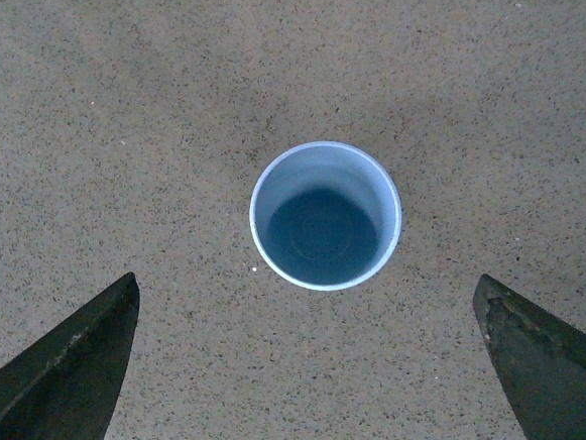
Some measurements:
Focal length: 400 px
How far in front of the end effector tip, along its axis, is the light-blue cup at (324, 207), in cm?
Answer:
Roughly 18.9 centimeters.
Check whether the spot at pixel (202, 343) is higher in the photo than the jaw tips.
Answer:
No.
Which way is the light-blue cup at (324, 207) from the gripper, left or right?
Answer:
Right.
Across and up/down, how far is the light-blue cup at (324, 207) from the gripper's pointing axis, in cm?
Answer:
Right: 3.7 centimeters, then down: 8.8 centimeters.
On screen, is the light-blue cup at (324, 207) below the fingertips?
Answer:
No.
